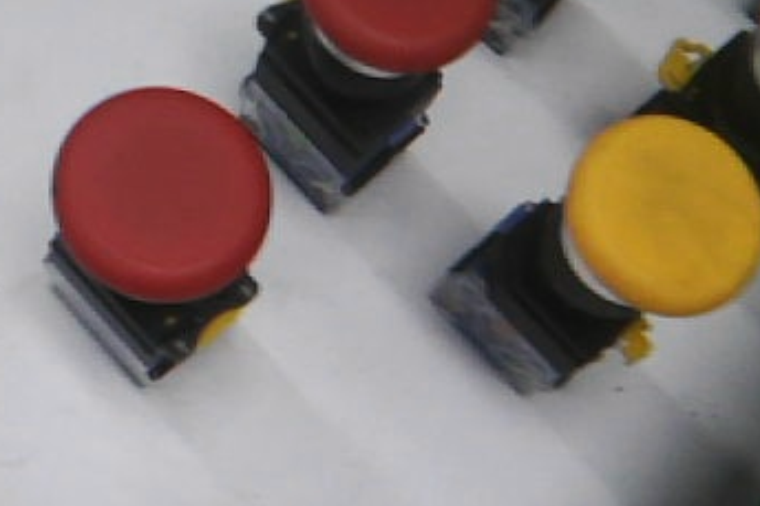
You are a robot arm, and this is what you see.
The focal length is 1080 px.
Prompt: What gripper opening do I need for the yellow button at 666,213?
a. 3.8 centimeters b. 5.8 centimeters c. 8.8 centimeters d. 13.4 centimeters
Response: a

Prompt: Report the depth value at the yellow button at 666,213.
a. 9.5 centimeters b. 20.0 centimeters
Response: b

